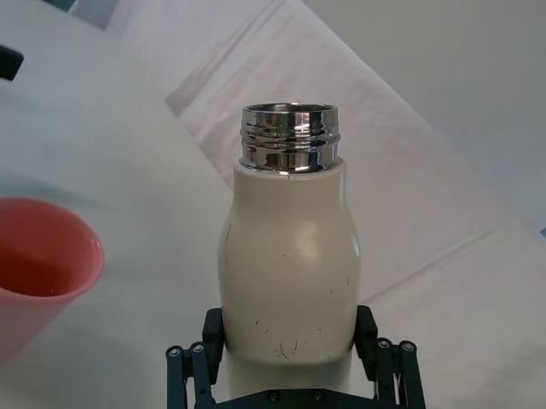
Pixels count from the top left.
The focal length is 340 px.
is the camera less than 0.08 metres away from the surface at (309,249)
No.
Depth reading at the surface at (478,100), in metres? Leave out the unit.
0.630
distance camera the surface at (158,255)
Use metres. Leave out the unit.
0.361
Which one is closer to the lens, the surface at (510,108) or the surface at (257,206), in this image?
surface at (257,206)
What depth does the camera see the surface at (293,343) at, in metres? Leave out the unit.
0.139
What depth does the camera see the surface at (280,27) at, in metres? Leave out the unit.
0.605
